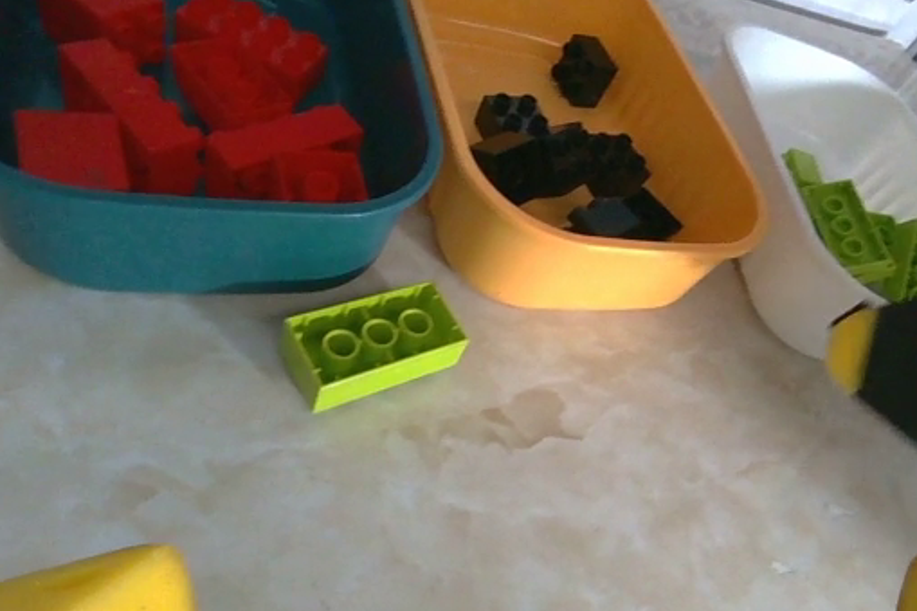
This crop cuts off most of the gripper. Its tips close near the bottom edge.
Prompt: would 9 cm of forward travel leave the gripper short of the teal tray at (193, 242)
Response: yes

Prompt: Relative to the gripper, how far over to the left or right is the teal tray at (193, 242)?
Response: The horizontal offset in the image from the tool tip to the teal tray at (193, 242) is 11.7 cm left.

